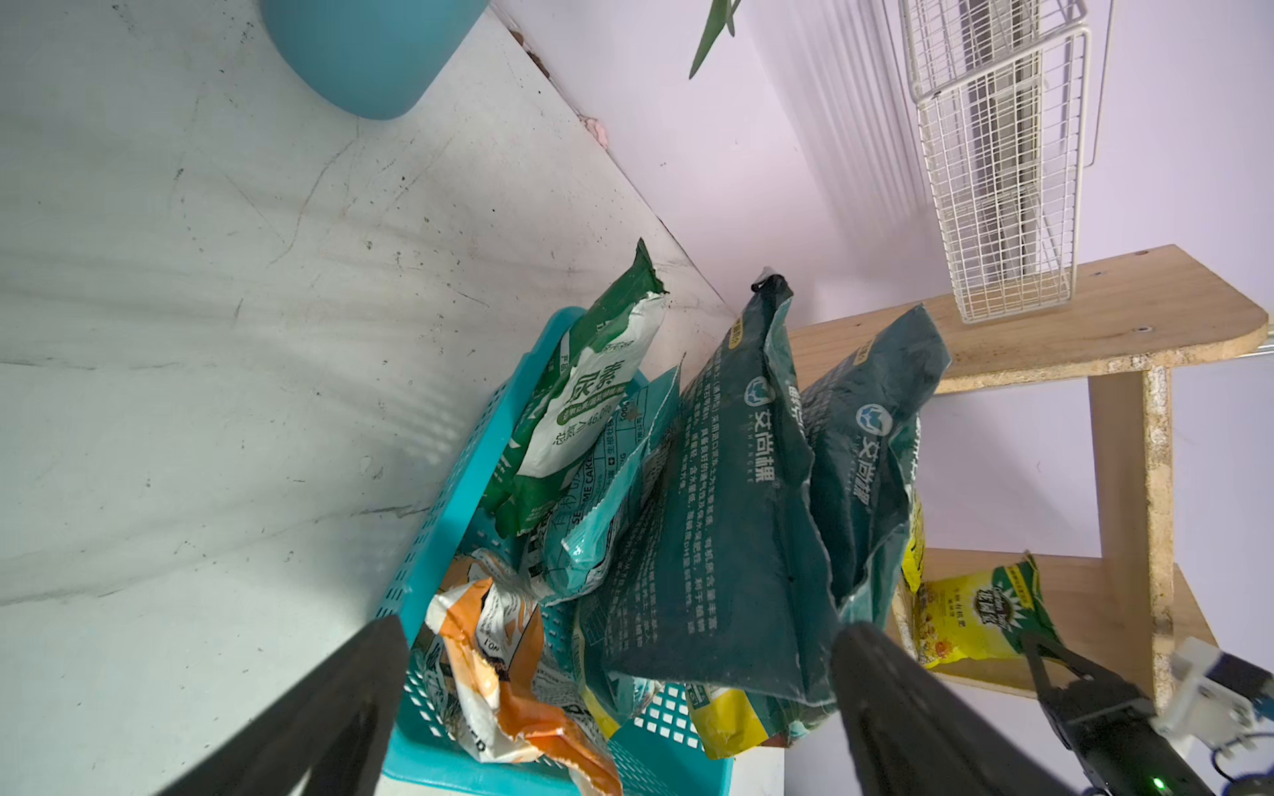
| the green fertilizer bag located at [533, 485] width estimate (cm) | 5.1 |
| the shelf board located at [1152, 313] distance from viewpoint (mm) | 356 |
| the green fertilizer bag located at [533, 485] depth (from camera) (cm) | 28.0 |
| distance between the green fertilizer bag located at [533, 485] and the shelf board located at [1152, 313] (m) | 0.496 |
